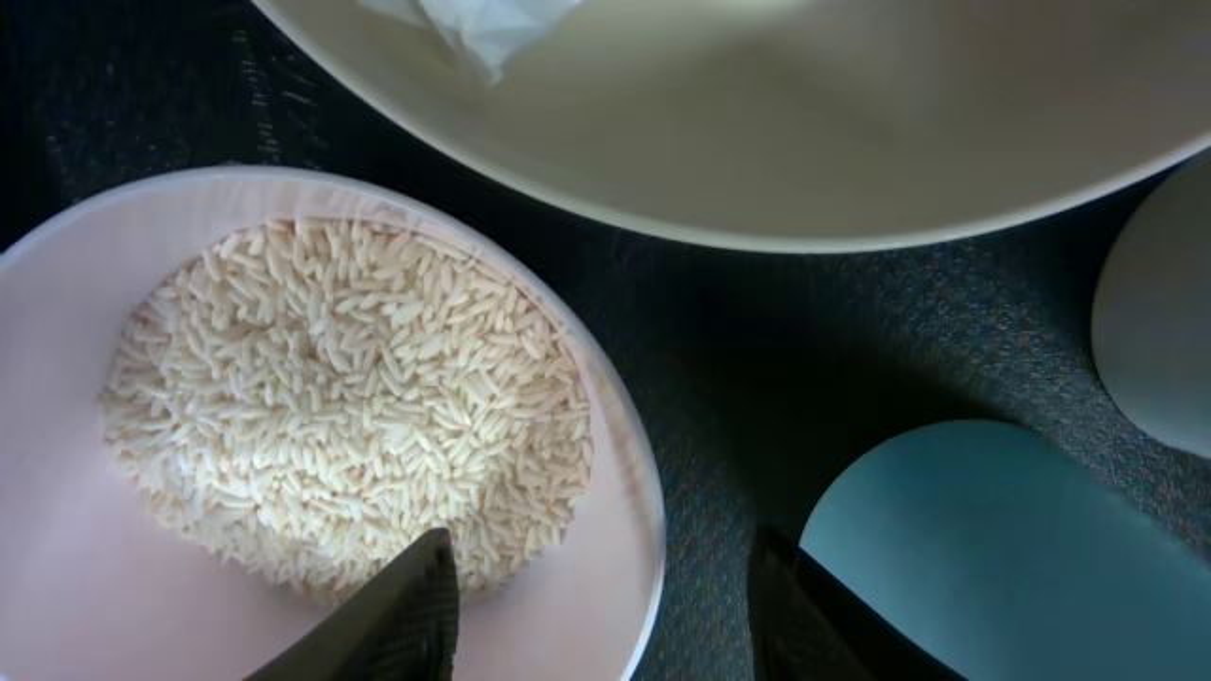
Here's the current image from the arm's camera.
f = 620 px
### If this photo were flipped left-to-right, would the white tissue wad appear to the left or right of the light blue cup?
right

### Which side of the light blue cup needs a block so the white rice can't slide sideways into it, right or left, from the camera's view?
left

